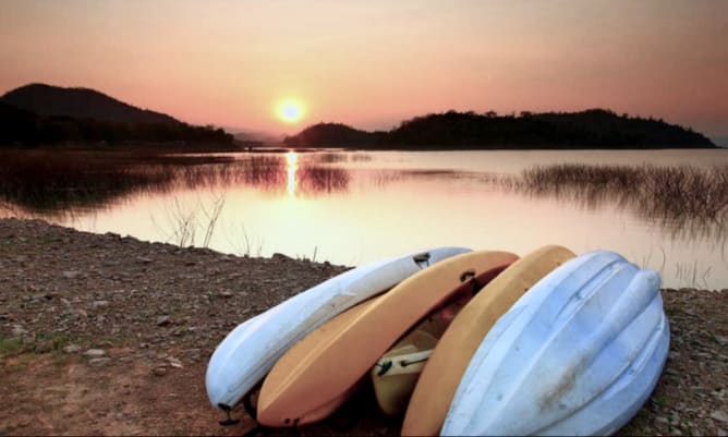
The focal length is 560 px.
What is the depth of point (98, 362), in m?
3.46
